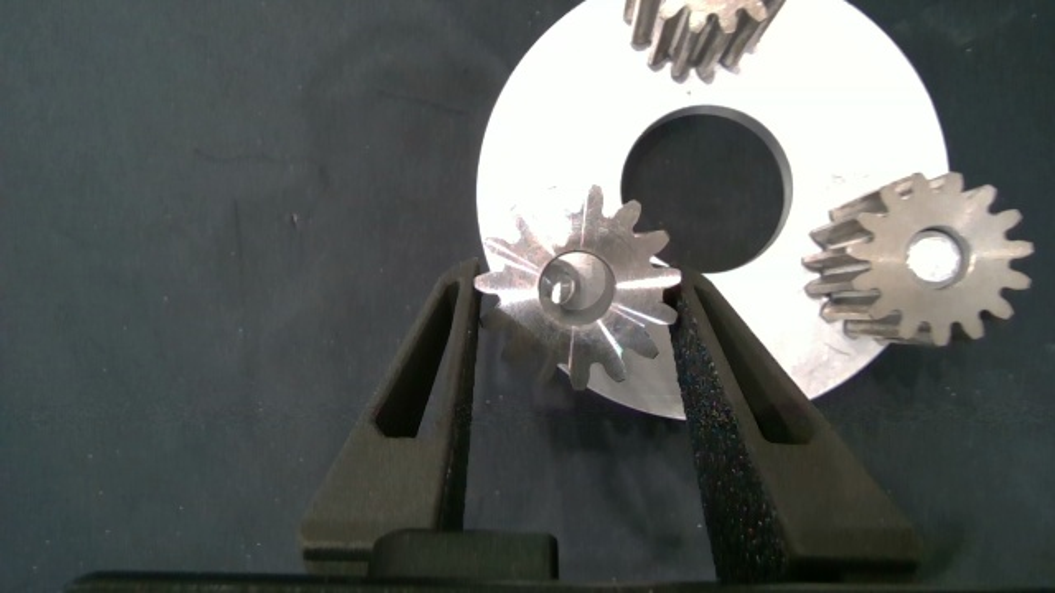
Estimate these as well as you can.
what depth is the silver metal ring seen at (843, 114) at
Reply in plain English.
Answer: Approximately 6.3 inches.
